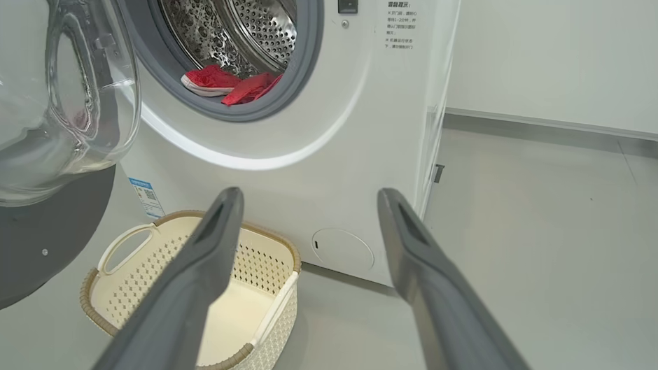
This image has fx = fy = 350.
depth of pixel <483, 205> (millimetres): 726
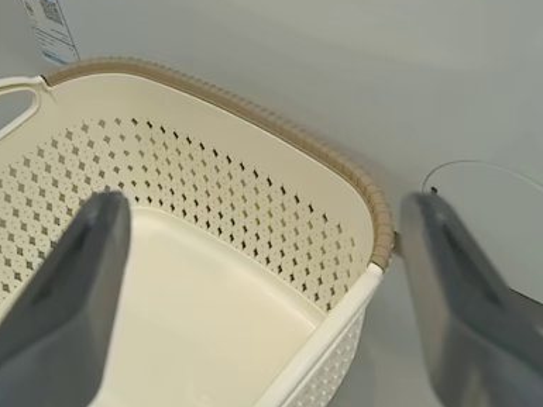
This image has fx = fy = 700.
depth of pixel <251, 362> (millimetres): 436
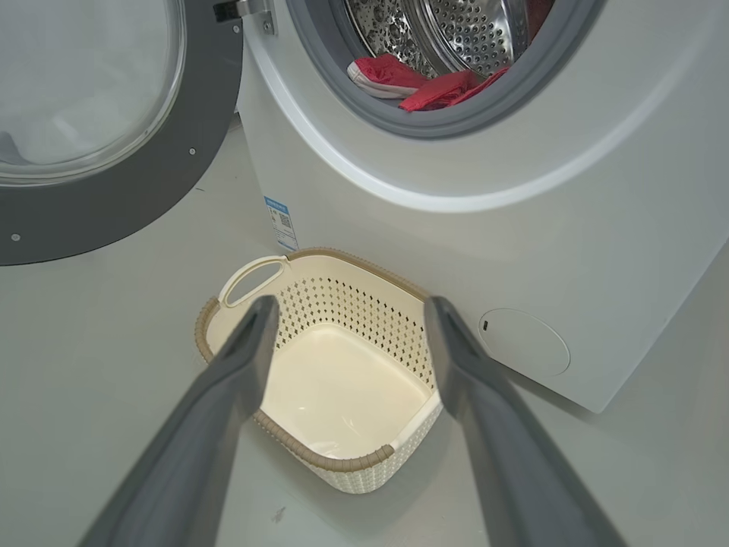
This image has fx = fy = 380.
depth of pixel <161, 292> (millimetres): 630
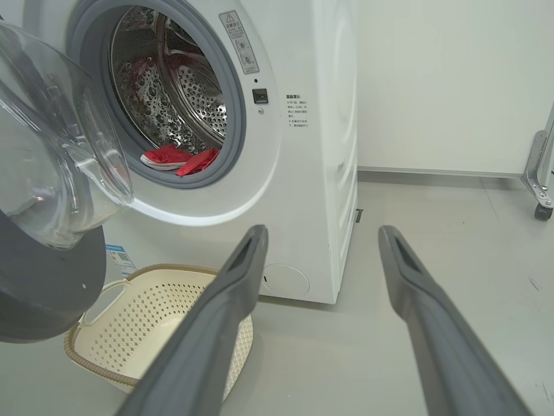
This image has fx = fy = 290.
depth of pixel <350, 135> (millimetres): 637
